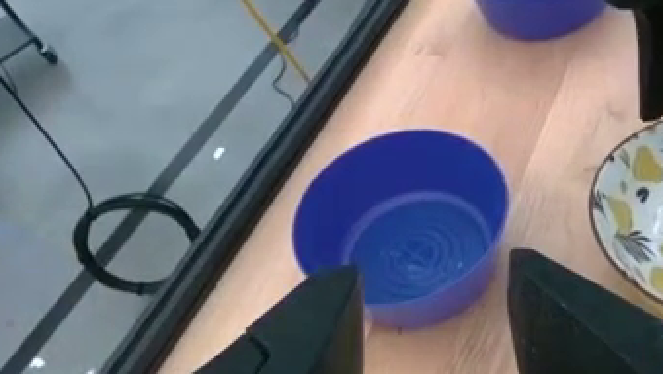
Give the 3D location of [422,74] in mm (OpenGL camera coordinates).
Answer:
(71, 88, -487)

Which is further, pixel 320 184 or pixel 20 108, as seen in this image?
pixel 20 108

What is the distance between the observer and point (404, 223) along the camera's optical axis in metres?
0.393

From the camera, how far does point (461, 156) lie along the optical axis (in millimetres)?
366

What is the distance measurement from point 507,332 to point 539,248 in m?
0.055

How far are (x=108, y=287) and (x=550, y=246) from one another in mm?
1500

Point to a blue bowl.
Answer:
[400,224]

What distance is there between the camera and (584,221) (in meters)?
0.354

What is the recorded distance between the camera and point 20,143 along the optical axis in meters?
2.465

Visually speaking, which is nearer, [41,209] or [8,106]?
[41,209]

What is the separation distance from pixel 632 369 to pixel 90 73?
2.837 metres

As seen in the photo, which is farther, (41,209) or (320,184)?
(41,209)

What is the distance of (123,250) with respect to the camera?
1834 mm

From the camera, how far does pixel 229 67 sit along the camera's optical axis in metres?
2.342

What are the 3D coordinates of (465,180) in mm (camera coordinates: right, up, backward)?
(80, 4, -373)

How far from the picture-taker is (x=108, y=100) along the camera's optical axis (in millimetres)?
2466

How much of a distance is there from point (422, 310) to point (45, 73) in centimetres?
284.4

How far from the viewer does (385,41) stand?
0.533 meters
